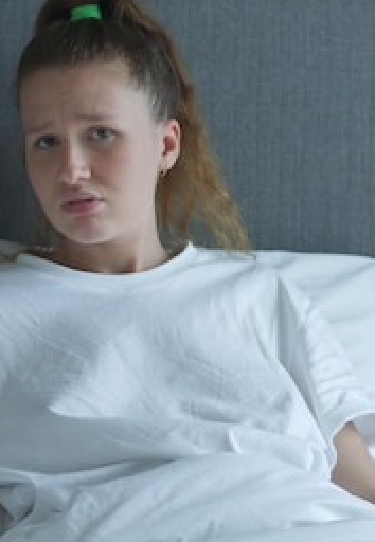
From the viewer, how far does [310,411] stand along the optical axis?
1989 millimetres

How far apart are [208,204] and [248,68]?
24 centimetres

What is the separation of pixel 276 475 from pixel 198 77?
0.75m

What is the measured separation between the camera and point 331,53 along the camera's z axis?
2.35 m

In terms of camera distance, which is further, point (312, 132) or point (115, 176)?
point (312, 132)

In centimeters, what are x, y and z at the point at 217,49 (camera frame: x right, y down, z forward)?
(4, -32, 233)

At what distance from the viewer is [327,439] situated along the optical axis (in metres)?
1.99

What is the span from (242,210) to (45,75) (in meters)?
0.45

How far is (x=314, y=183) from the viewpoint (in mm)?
2355

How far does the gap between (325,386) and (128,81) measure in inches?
18.2

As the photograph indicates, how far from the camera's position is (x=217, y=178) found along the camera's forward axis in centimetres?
222

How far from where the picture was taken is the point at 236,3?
91.7 inches

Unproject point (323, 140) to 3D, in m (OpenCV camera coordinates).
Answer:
(0.20, -0.19, 2.35)

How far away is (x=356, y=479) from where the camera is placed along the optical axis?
2007 mm

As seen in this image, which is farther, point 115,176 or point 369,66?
point 369,66

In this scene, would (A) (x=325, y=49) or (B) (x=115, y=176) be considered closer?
(B) (x=115, y=176)

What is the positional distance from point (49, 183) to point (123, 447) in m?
0.36

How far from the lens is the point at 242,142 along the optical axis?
2.33 meters

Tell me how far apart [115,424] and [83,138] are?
38cm

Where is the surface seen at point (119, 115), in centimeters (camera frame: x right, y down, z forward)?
(-9, -20, 200)

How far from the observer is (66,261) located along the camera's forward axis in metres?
2.06
